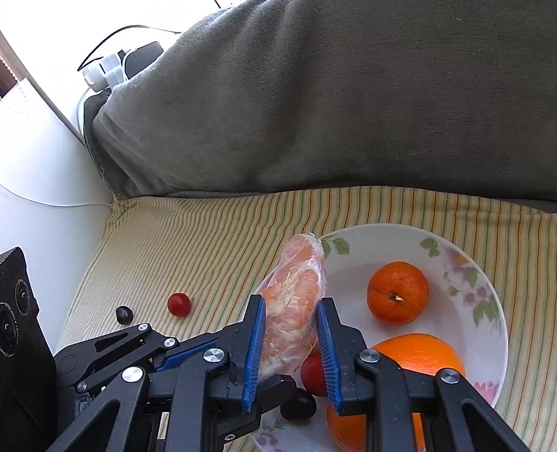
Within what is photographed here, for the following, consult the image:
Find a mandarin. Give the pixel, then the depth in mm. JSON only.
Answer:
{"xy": [397, 286], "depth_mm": 143}

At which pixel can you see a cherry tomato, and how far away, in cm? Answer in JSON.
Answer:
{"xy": [178, 305], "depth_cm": 24.9}

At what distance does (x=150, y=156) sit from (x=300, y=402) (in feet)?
1.09

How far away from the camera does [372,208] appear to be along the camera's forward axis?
21.8cm

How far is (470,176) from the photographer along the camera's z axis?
0.17m

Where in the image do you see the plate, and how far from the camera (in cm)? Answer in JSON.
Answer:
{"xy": [491, 293], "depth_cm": 11.6}

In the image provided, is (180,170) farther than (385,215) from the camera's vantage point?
Yes

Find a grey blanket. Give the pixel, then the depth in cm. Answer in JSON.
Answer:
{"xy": [373, 92], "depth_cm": 16.1}

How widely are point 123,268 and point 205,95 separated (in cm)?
30.8

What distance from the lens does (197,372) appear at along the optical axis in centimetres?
6.7

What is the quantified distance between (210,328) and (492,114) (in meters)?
0.29

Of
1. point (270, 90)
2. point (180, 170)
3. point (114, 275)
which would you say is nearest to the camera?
point (270, 90)

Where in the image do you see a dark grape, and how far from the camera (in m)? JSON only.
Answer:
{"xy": [298, 406], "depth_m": 0.133}

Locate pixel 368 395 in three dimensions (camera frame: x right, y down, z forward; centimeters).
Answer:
(2.5, 4.7, 6.1)

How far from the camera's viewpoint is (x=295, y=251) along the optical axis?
14.3cm

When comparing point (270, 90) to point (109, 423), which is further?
point (270, 90)

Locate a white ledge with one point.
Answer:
[2,188]

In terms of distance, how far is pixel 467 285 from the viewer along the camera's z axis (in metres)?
0.13

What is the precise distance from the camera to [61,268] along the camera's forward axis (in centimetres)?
39.5

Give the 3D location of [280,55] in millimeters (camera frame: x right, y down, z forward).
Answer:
(0, -117, 157)

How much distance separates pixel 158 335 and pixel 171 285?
0.17 metres

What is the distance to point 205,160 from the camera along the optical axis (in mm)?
290

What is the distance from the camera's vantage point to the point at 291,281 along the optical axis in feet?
0.42
